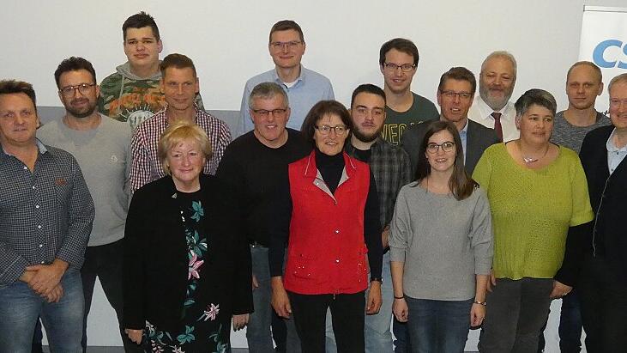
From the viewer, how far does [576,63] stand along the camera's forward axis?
3.84 metres

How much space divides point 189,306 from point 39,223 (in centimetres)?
86

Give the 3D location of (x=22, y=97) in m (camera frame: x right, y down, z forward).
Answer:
(-1.34, -0.36, 2.78)

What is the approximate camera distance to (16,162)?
277 centimetres

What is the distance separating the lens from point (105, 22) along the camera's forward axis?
427 centimetres

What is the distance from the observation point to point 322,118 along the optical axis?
9.33 feet

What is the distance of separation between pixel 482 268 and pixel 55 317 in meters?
2.09

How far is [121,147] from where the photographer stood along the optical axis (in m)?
3.28

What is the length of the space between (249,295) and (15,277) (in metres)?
1.08

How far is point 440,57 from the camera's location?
434 cm

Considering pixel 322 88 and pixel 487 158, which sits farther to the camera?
pixel 322 88

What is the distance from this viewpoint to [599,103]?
4.30 metres

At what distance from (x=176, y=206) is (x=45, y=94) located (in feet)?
7.67

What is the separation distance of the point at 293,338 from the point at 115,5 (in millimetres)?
2674

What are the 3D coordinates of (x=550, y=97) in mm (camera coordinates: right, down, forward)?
(1182, -394, 3006)

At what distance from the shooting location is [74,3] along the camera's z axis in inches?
167

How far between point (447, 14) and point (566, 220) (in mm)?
1933

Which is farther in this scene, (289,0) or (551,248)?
(289,0)

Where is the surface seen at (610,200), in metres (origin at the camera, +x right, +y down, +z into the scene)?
(1.43, 0.12, 2.91)

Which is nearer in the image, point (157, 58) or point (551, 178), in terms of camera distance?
point (551, 178)

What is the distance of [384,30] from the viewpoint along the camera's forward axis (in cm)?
429
